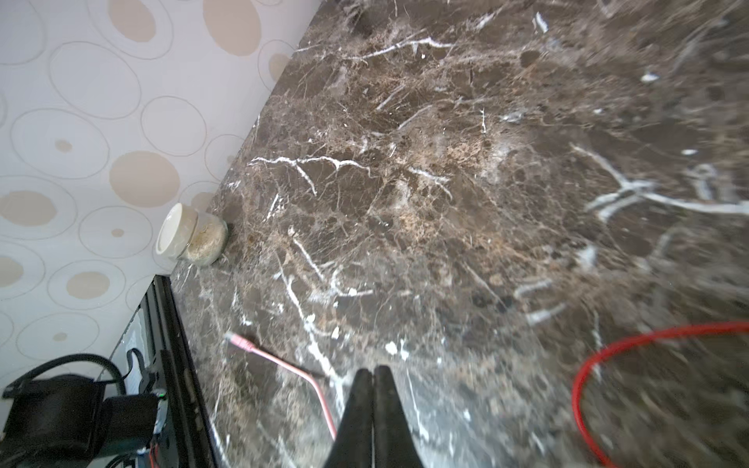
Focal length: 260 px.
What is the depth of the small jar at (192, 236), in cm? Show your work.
Physical span ≈ 7.4 cm
Edges: (185, 259), (201, 212)
Span in pixels = √((201 − 185)² + (259 − 212)²) = 50 px
Distance = focal length × physical span / span in pixels = 260 × 7.4 / 50 = 38.5 cm
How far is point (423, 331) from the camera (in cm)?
20.5
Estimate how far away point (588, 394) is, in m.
0.14
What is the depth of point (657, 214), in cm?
15.0
